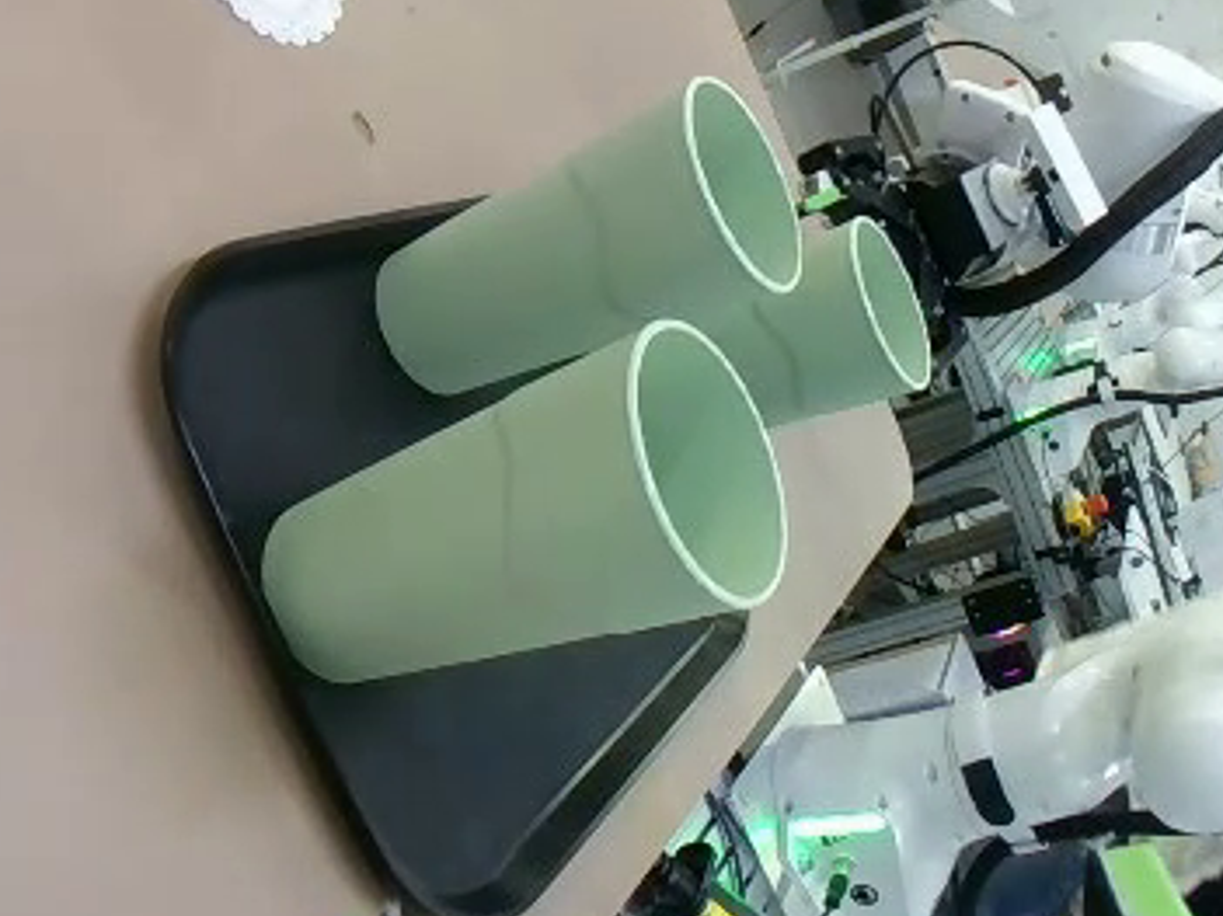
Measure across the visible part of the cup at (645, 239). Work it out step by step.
True size ≈ 16.5 cm
Edges: (409, 375), (777, 164)
Size in the image = √((777 − 409)² + (375 − 164)²) = 424 px
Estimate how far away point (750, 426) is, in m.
0.390
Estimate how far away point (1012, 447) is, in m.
2.279
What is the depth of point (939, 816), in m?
0.959
